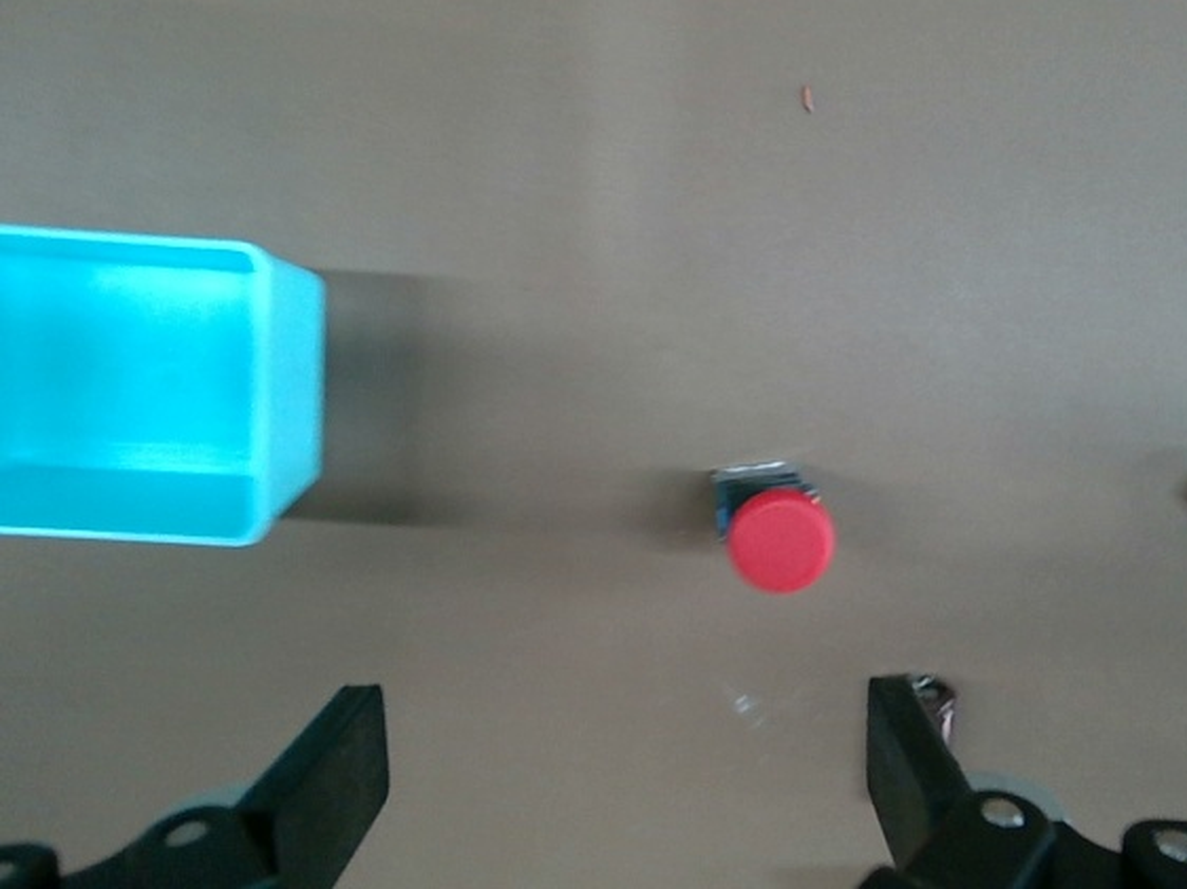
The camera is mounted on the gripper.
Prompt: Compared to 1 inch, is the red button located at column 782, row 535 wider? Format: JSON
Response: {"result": true}

